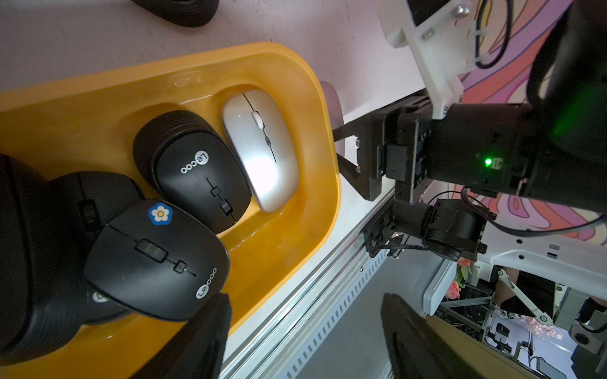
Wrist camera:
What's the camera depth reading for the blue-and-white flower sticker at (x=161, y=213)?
13.2 cm
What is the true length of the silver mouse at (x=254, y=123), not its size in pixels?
10.5 cm
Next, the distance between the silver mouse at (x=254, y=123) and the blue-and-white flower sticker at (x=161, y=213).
9.5 cm
